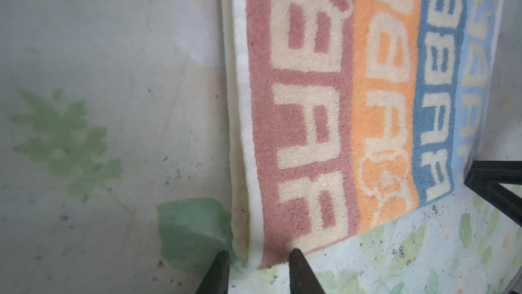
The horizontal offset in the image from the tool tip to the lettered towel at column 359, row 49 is 52 mm right.
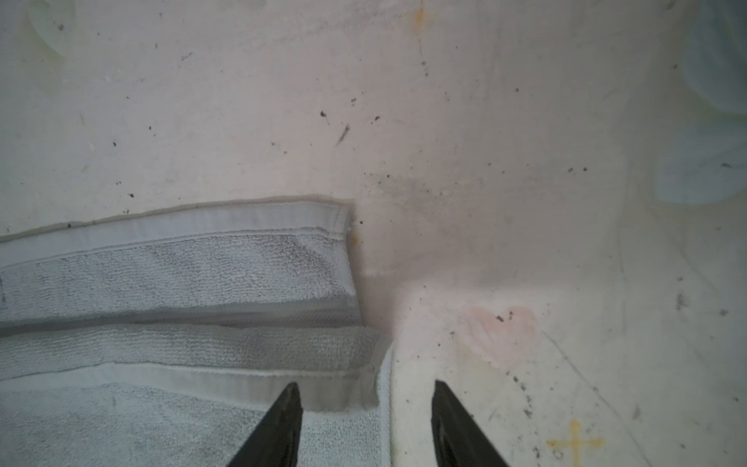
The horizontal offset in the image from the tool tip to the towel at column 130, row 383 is 142 mm left.
